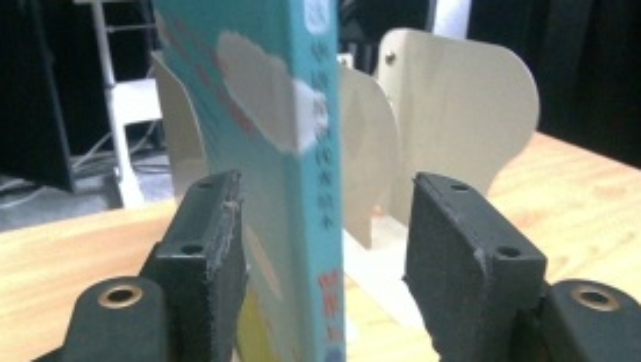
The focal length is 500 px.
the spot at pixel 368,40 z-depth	1.11 m
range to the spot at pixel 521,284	0.08 m
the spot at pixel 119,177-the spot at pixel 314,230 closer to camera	the spot at pixel 314,230
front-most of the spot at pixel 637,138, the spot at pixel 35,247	the spot at pixel 35,247
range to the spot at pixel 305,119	0.10 m
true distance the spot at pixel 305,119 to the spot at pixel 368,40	1.06 m
